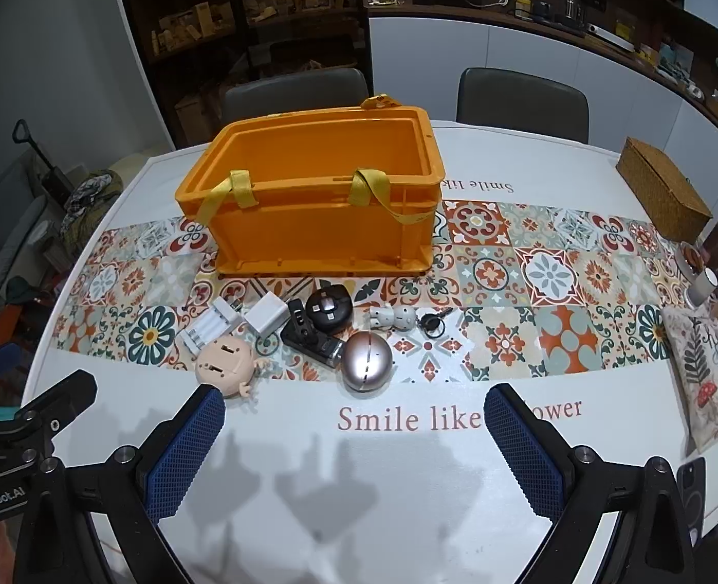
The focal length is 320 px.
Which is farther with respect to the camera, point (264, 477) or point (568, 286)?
point (568, 286)

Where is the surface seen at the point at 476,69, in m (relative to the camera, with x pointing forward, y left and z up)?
(0.567, -0.274, 0.516)

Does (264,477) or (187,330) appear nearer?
(264,477)

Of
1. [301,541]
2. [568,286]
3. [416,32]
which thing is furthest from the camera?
[416,32]

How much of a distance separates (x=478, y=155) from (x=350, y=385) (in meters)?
0.504

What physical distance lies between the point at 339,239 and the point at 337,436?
216 mm

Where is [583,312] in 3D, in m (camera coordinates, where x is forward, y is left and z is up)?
(0.345, -0.299, -0.026)

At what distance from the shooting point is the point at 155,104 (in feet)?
2.960

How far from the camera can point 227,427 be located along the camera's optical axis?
300 millimetres

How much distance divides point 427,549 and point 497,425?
0.751 ft

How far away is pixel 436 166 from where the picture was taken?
0.292 m

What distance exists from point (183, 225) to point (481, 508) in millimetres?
605

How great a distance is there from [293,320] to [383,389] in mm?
117

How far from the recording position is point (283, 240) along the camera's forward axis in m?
0.368

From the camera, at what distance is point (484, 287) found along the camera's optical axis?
0.379 m

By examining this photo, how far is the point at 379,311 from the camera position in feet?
1.127

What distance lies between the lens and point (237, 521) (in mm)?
242

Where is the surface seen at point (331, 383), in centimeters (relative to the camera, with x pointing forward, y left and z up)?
(32.5, 2.9, -9.6)

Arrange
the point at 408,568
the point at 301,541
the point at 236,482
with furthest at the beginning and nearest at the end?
the point at 236,482, the point at 301,541, the point at 408,568

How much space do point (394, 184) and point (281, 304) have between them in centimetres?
18.3

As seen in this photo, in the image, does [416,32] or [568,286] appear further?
[416,32]

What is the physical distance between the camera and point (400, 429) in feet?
0.954

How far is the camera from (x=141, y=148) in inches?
53.46
